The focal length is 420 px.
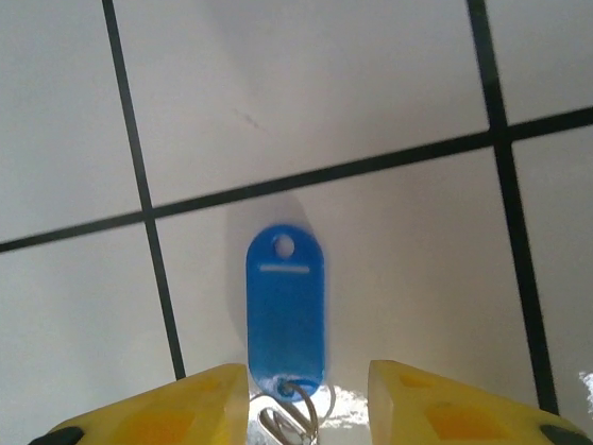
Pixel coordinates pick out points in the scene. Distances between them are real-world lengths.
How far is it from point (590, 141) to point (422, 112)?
36 millimetres

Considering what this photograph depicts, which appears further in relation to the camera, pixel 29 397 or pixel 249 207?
pixel 29 397

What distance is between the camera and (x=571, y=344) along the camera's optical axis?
0.092 m

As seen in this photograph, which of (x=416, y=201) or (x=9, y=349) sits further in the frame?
(x=9, y=349)

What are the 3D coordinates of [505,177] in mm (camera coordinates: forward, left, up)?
(95, -47, 10)

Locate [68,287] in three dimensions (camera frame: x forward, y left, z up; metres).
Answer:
(0.143, 0.078, -0.022)

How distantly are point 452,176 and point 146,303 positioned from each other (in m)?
0.097

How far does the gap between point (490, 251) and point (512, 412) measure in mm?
40

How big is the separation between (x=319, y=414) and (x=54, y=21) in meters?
0.147

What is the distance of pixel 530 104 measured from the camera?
0.092m

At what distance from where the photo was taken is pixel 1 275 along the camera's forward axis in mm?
154

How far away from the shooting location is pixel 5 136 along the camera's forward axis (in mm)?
148

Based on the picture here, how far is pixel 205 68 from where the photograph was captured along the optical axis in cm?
11.9

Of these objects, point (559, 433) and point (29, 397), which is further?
point (29, 397)

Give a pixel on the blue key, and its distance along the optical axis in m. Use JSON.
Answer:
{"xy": [286, 307], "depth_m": 0.113}

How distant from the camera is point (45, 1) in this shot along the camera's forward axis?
0.137m

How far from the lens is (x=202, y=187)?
0.122 m

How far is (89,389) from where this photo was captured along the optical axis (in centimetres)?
14.2
